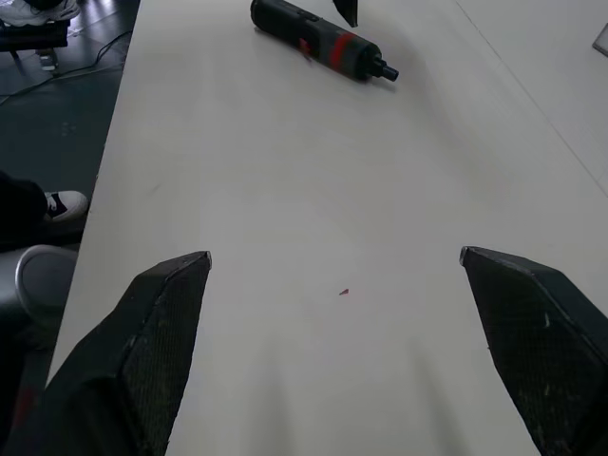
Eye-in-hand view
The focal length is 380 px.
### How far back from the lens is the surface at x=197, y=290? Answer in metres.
0.09 metres

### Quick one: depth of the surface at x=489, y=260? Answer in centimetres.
9 centimetres

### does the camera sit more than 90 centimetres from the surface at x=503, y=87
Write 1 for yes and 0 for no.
0

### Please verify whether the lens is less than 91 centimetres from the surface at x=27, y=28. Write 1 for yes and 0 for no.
0

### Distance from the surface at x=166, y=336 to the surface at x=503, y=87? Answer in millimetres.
405 millimetres

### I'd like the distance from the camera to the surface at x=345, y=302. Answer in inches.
9 inches

